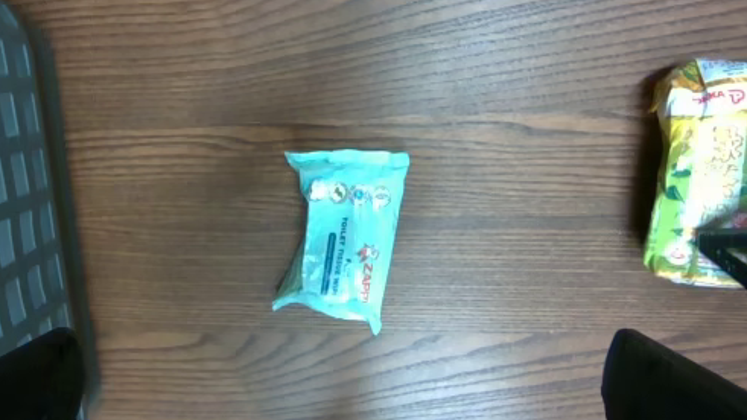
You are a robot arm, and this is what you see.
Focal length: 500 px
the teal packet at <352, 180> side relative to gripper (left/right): right
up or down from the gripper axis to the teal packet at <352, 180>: down
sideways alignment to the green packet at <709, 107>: right by 8.9 inches
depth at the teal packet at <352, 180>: 13.5 inches
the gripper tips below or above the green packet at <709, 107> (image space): below
